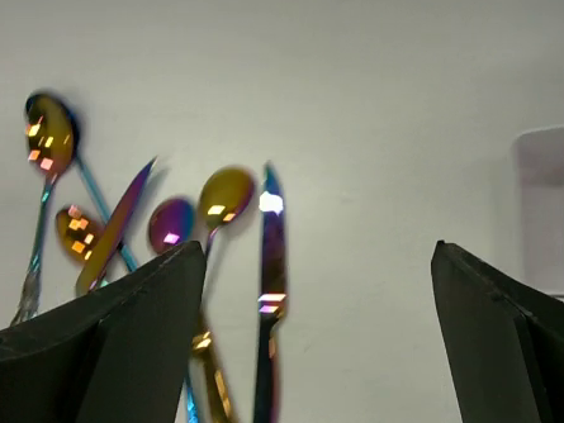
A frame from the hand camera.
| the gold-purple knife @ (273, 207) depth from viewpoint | 0.378 metres. |
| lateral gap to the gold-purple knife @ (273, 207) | Left: 0.033 metres. |
